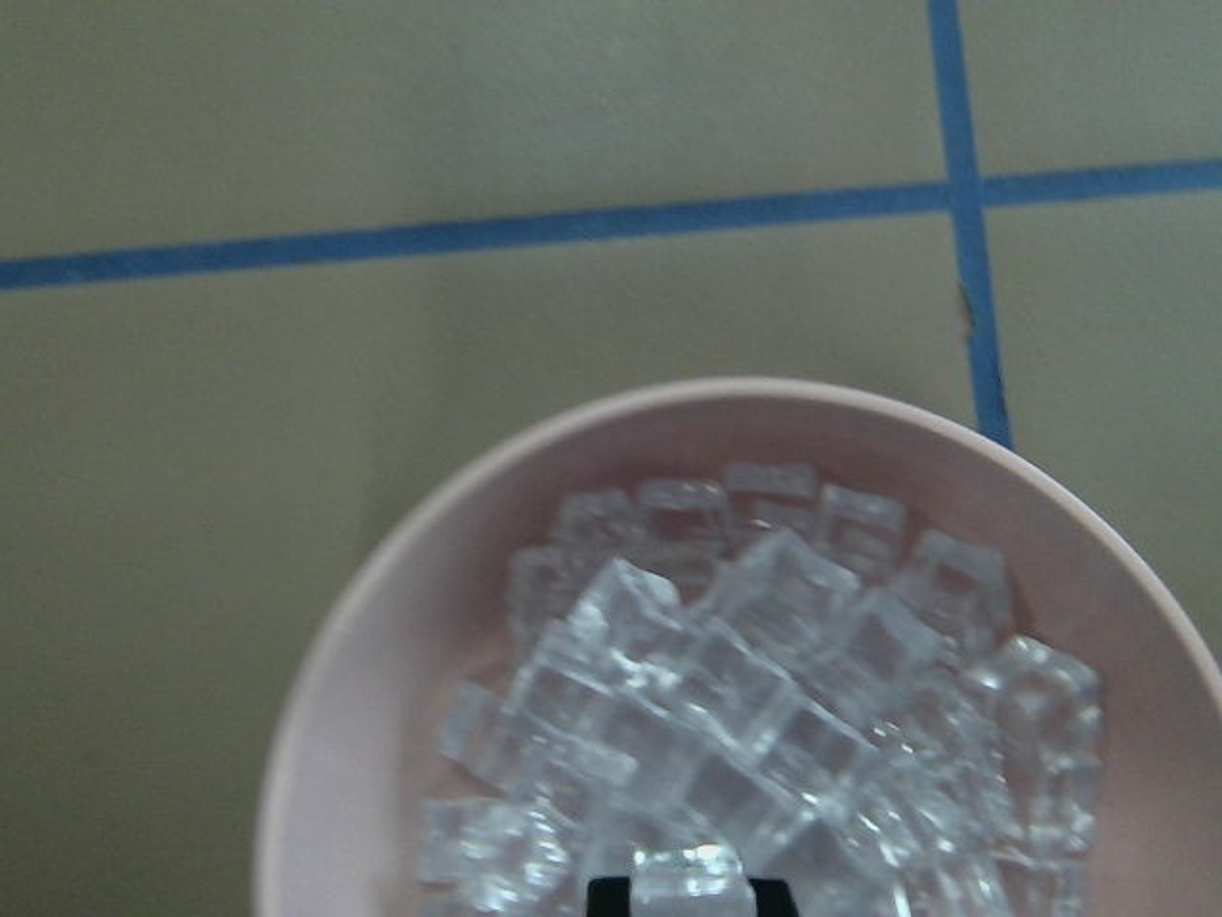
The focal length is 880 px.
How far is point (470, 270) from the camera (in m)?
0.286
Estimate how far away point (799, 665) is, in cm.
21.5
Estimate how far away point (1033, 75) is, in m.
0.287
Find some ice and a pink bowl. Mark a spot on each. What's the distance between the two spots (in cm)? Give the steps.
Ice: at (697, 879), depth ~ 15.1 cm
Pink bowl: at (417, 621), depth ~ 20.8 cm
Gap in the image plane ~ 6.9 cm
Depth gap = 20.8 - 15.1 = 5.7 cm
Straight-line distance = sqrt(gap in the image plane**2 + depth gap**2) = sqrt(6.9**2 + 5.7**2) = 8.9 cm
